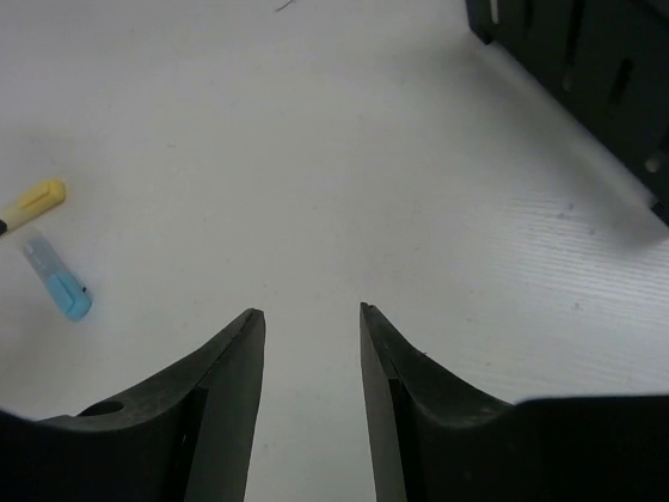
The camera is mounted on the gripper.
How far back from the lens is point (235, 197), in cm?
About 37.1 centimeters
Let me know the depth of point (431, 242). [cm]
About 30.6 centimeters
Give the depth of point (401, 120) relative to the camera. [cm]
About 33.3 centimeters
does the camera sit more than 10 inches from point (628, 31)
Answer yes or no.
No
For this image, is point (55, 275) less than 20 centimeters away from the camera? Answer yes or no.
No
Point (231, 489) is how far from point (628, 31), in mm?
About 207 millimeters
